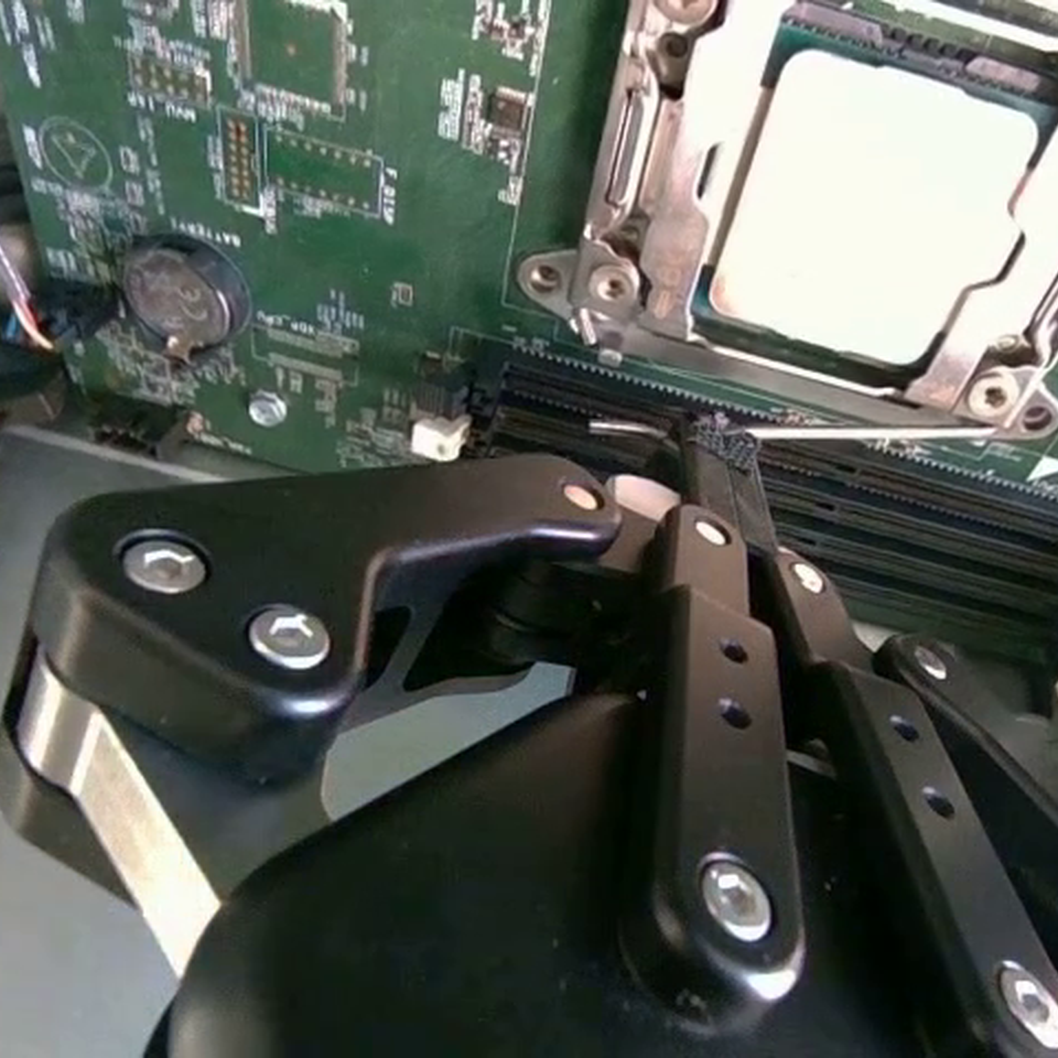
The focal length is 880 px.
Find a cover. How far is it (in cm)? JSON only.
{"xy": [684, 199], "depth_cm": 13.7}
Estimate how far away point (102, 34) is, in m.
0.138
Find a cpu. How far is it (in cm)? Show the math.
Pixel: (867, 210)
Opposite edges: (836, 349), (922, 76)
Apparent size = √((922 − 836)² + (349 − 76)²) = 286 px
Actual size ≈ 4.4 cm
Distance from the camera = focal length × actual size / apparent size = 880 × 4.4 / 286 = 13.5 cm
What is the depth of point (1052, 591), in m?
0.186
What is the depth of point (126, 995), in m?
0.119
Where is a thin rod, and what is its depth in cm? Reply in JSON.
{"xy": [904, 433], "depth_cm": 16.3}
